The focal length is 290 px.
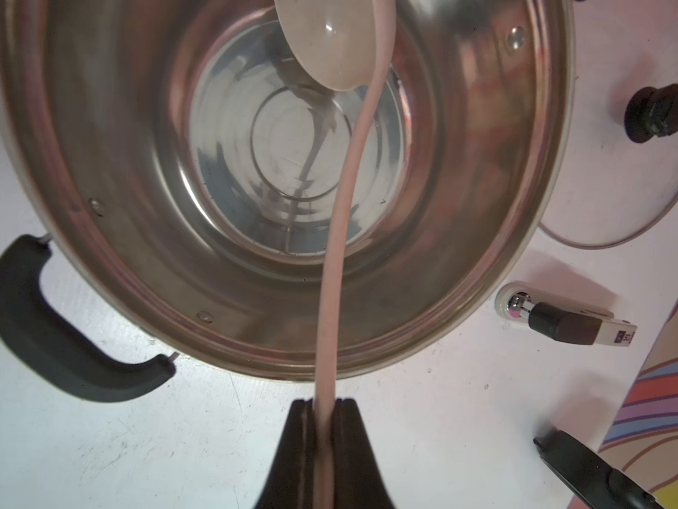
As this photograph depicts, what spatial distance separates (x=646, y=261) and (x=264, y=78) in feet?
1.506

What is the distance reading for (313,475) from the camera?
6.9cm

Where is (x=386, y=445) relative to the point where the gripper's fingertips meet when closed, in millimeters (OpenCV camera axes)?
(54, 149, 227)

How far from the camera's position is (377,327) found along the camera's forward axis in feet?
0.572

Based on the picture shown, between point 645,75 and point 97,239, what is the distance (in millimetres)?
485

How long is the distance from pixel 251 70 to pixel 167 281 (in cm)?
16.5

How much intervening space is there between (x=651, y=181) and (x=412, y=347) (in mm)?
363

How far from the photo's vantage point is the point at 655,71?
0.297 meters

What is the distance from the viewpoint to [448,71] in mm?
198

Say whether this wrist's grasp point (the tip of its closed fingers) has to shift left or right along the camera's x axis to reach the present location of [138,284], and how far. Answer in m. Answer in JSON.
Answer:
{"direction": "left", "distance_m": 0.102}

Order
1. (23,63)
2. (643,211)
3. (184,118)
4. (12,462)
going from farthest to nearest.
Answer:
(643,211), (12,462), (184,118), (23,63)

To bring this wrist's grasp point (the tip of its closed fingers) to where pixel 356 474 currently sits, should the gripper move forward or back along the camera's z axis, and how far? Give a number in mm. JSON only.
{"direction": "back", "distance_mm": 31}

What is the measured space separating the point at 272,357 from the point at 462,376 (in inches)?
10.11

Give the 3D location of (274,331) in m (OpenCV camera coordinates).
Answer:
(-0.039, 0.043, 0.170)

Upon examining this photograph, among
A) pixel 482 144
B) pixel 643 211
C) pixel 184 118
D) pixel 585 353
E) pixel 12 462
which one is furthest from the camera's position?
pixel 585 353

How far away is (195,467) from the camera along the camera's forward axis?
283 mm

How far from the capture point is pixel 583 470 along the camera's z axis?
30.8cm

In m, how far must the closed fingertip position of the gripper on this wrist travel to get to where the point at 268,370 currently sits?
0.061

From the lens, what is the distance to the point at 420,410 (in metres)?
0.323

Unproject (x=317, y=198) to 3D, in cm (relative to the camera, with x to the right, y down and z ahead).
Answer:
(-2.0, -4.7, 25.3)

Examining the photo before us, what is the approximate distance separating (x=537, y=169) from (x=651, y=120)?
20.1 centimetres

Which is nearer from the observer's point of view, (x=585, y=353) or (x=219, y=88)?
(x=219, y=88)

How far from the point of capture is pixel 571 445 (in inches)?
12.93

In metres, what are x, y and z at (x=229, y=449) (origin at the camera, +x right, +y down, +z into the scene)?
(-0.112, 0.184, 0.286)

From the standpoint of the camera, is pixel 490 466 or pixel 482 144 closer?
pixel 482 144

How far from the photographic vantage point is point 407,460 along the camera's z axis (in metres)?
0.332

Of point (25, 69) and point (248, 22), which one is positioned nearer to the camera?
point (25, 69)
